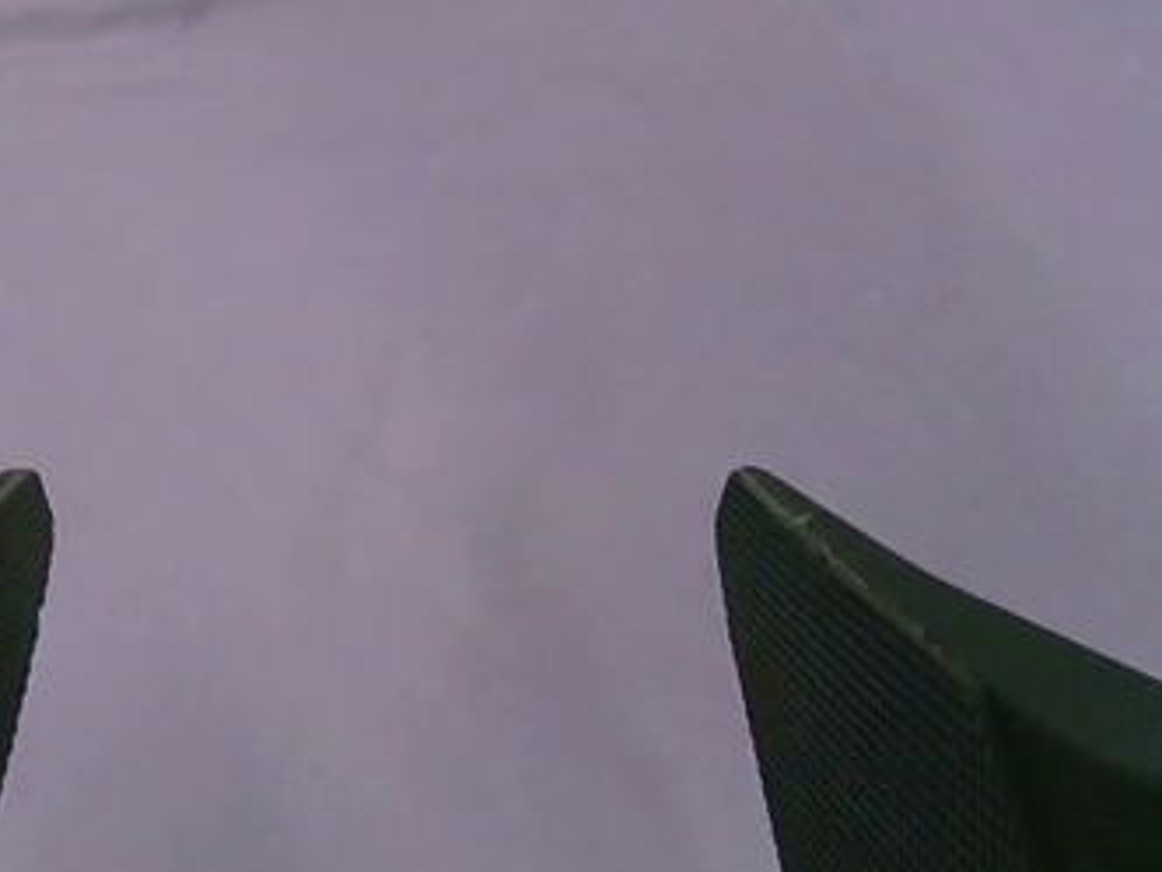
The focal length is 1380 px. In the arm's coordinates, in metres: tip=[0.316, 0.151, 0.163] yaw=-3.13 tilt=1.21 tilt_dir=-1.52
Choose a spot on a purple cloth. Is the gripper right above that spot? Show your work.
Purple cloth: pixel (327, 19)
Spot straight below the gripper: (468, 650)
Error right in the picture ≈ -0.033 m
Error up in the picture ≈ 0.152 m
Picture right, in the arm's axes = (cos(yaw), sin(yaw)) = (cos(-3.13), sin(-3.13)) = (-1.000, -0.012)
Picture up, in the arm's axes = (-sin(yaw), cos(yaw)) = (0.012, -1.000)
Move = error right * picture right + error up * picture up = -0.033 * (-1.000, -0.012) + 0.152 * (0.012, -1.000) = (0.035, -0.152) m
New position = tip + move = (0.316, 0.151) + (0.035, -0.152) = (0.351, -0.001) m
Length of the move = sqrt(0.035^2 + (-0.152)^2) = 0.156 m
Lined up (within 0.02 m)? 0.156 >= 0.02, so no
